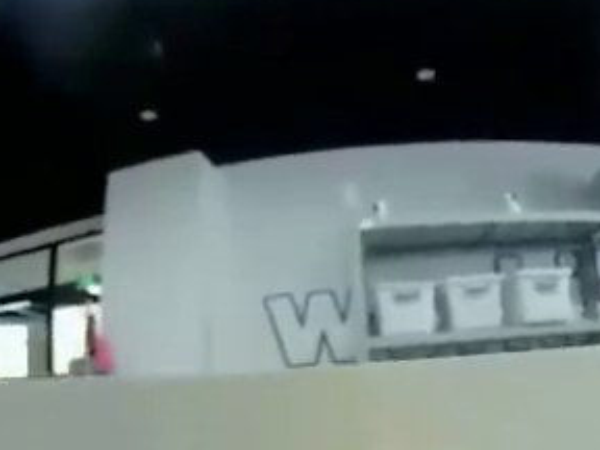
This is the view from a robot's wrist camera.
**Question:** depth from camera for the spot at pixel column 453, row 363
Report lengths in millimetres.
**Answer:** 115 millimetres

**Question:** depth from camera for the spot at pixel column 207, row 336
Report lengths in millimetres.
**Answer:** 2636 millimetres

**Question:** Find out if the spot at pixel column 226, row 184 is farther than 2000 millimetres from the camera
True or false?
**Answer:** true

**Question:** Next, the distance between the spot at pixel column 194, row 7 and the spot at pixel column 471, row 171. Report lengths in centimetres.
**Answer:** 194.6 centimetres

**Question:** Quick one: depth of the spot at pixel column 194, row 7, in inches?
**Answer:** 77.2 inches

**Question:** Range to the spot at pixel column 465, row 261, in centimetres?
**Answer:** 252.0 centimetres

